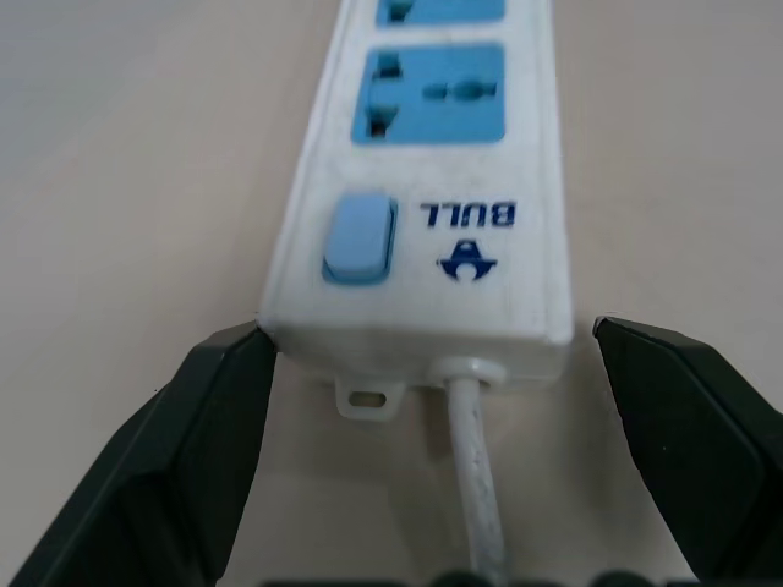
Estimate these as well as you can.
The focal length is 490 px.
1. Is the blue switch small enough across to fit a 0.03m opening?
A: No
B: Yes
B
